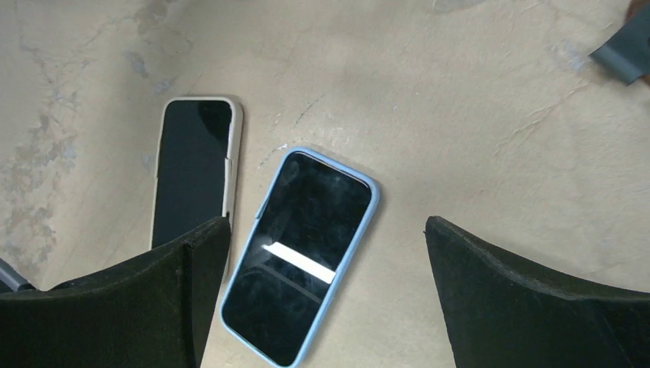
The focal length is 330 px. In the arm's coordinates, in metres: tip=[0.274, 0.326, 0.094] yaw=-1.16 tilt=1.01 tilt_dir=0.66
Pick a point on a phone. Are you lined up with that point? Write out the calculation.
Phone: at (319, 205)
Where the gripper would land if lowered vertically: (370, 219)
Offset right in the picture ≈ -0.035 m
Offset up in the picture ≈ 0.010 m
Picture right, in the arm's axes = (cos(yaw), sin(yaw)) = (cos(-1.16), sin(-1.16)) = (0.399, -0.917)
Picture up, in the arm's axes = (-sin(yaw), cos(yaw)) = (0.917, 0.399)
Move = offset right · picture right + offset up · picture up = -0.035 · (0.399, -0.917) + 0.010 · (0.917, 0.399) = (-0.005, 0.036) m
New position = tip + move = (0.274, 0.326) + (-0.005, 0.036) = (0.269, 0.362) m
Length of the move = √((-0.005)² + 0.036²) = 0.036 m
Lined up (within 0.02 m)? 0.036 ≥ 0.02, so no
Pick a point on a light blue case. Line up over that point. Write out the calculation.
Light blue case: at (314, 155)
Where the gripper would land if lowered vertically: (370, 219)
Offset right in the picture ≈ -0.038 m
Offset up in the picture ≈ 0.044 m
Picture right, in the arm's axes = (cos(yaw), sin(yaw)) = (cos(-1.16), sin(-1.16)) = (0.399, -0.917)
Picture up, in the arm's axes = (-sin(yaw), cos(yaw)) = (0.917, 0.399)
Move = offset right · picture right + offset up · picture up = -0.038 · (0.399, -0.917) + 0.044 · (0.917, 0.399) = (0.025, 0.052) m
New position = tip + move = (0.274, 0.326) + (0.025, 0.052) = (0.299, 0.378) m
Length of the move = √(0.025² + 0.052²) = 0.058 m
Lined up to begin with (within 0.02 m)? 0.058 ≥ 0.02, so no
